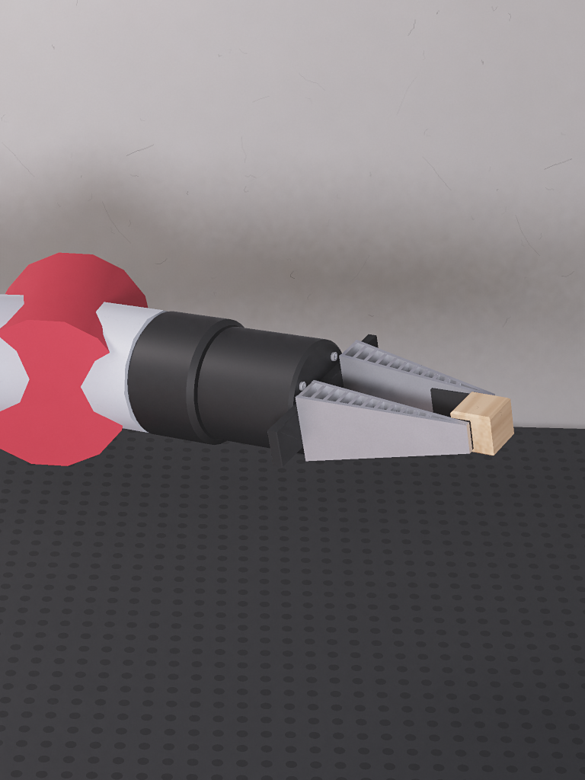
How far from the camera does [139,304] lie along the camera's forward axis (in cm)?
115.1

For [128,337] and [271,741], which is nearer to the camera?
[128,337]

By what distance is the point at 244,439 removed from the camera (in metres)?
1.052

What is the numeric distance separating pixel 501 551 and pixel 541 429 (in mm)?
207

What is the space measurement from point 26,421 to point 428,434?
0.244m

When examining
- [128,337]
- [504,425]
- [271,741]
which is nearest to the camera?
[504,425]

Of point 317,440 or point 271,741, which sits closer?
point 317,440

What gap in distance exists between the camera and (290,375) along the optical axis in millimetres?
1020

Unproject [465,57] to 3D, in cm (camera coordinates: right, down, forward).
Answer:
(13.2, -25.5, 148.8)

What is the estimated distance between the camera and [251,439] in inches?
41.23

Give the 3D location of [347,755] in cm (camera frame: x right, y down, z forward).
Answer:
(3.4, 22.5, 119.8)

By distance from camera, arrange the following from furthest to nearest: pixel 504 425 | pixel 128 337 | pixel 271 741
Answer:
pixel 271 741, pixel 128 337, pixel 504 425

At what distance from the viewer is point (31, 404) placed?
1.092 m

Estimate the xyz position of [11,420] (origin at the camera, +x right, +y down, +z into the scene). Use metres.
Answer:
(-0.159, 0.017, 1.097)

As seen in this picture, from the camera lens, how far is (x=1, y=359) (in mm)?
1074

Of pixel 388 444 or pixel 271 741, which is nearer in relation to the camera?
pixel 388 444

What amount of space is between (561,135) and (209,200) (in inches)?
11.05

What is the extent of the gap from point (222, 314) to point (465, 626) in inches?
14.76

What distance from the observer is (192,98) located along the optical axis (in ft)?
4.916

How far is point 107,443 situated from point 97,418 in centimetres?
1.6

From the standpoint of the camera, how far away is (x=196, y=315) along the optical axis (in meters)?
1.079

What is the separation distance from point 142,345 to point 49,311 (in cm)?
5.8

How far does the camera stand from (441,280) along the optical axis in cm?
157.0
